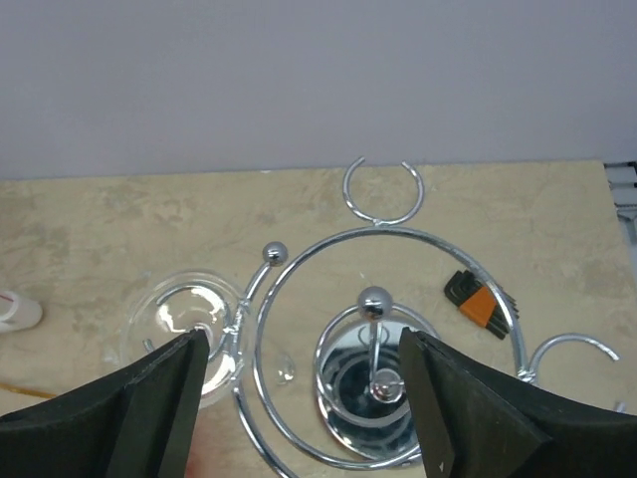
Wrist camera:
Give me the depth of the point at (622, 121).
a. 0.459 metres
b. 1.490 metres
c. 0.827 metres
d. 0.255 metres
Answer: a.
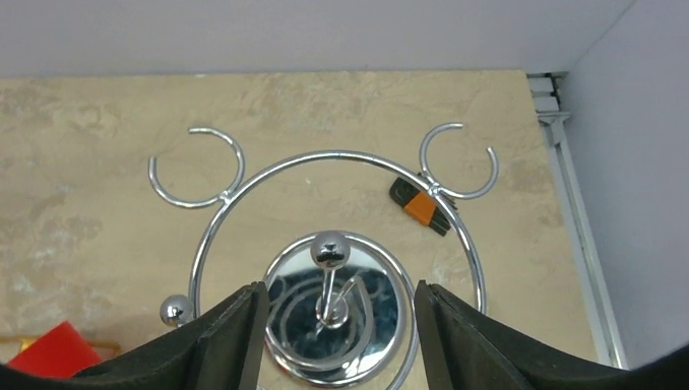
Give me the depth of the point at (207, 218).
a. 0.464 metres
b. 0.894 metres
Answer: a.
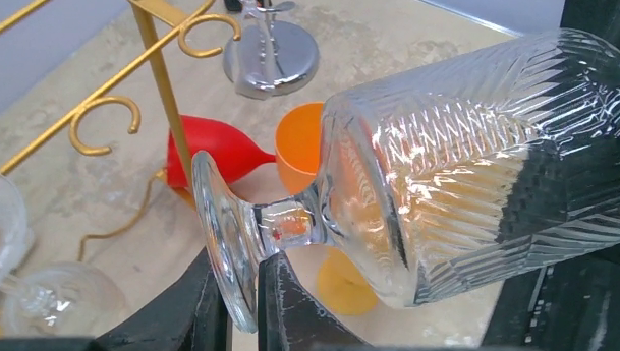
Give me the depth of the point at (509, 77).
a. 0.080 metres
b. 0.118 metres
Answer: b.
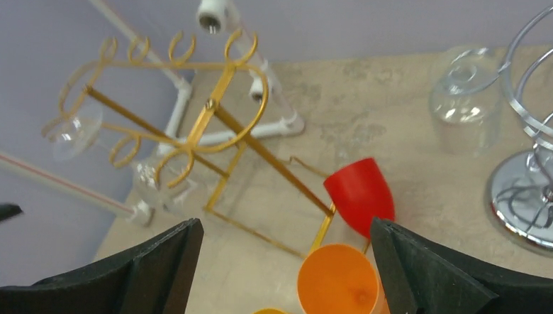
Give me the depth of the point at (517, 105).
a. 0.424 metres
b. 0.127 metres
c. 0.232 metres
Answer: c.
